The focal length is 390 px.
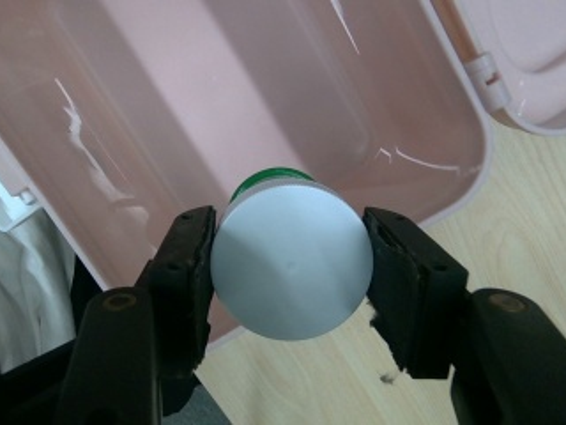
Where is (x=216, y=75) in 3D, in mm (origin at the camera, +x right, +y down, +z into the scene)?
(-44, -91, 253)

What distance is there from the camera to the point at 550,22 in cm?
17.2

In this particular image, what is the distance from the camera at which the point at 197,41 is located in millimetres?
248

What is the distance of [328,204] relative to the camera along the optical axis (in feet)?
0.29

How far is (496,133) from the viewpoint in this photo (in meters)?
0.28

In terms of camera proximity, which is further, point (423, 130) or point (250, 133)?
point (250, 133)

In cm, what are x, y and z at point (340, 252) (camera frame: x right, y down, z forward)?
(1.3, 0.9, 9.1)

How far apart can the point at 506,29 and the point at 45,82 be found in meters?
0.26

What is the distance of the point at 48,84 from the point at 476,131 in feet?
0.83

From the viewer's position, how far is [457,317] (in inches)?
2.92

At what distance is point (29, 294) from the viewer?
296mm

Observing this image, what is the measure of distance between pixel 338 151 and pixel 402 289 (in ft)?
0.64

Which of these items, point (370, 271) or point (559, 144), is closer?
point (370, 271)

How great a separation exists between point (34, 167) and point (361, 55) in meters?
0.20

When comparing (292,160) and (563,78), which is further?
(292,160)

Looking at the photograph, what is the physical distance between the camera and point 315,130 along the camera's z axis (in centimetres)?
26.2

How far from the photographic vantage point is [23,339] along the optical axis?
0.28 metres

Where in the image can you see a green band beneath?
[271, 176]
